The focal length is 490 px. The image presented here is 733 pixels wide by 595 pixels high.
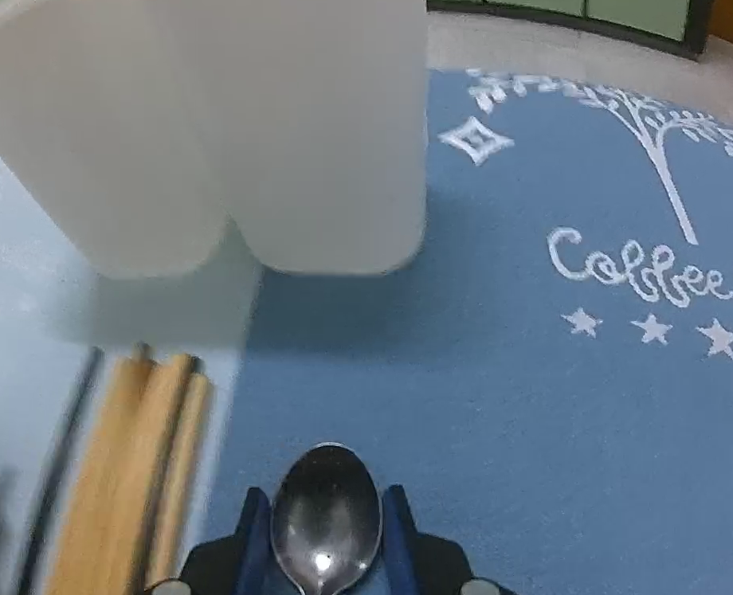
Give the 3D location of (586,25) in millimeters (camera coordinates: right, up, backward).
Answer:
(807, 1025, -1458)

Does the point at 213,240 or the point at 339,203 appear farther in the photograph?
the point at 213,240

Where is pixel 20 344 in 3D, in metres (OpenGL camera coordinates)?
(-0.150, -0.014, -0.174)

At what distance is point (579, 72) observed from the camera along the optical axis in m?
1.267

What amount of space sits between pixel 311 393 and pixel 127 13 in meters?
0.119

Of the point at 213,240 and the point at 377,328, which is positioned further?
the point at 213,240

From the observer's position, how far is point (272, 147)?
12.8cm

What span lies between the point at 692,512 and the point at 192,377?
16.4cm

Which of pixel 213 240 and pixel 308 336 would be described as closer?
pixel 308 336

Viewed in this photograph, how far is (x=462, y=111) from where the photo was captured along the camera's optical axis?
0.750ft

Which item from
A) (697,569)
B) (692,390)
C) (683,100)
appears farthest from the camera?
(683,100)

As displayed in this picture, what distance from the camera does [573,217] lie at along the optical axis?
17.9 centimetres

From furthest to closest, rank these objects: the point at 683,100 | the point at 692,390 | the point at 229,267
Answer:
1. the point at 683,100
2. the point at 229,267
3. the point at 692,390

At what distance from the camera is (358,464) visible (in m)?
0.123

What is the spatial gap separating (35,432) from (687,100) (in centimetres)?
167.3

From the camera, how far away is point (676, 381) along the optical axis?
135 millimetres

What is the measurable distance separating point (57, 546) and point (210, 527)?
0.181ft

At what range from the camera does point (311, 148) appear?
12.7 centimetres

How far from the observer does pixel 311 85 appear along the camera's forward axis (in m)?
0.110

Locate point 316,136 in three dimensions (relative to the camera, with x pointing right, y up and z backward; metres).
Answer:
(-0.012, 0.043, -0.124)

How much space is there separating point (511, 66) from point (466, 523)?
1455 millimetres

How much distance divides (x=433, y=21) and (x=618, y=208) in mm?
1672

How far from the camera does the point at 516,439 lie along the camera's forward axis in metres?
0.130
